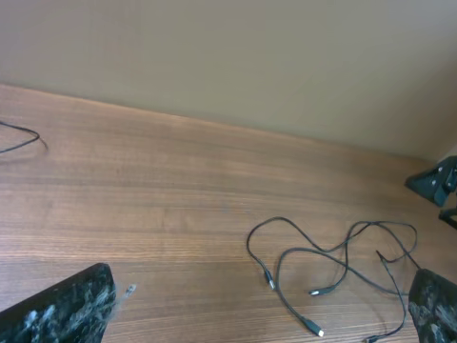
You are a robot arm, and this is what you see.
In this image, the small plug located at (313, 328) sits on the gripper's right.
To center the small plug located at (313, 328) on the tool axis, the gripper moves 7 cm right and 35 cm down.
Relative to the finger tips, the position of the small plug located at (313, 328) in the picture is lower.
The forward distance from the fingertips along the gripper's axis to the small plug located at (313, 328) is 25 cm.
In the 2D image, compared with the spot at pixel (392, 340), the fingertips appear higher.
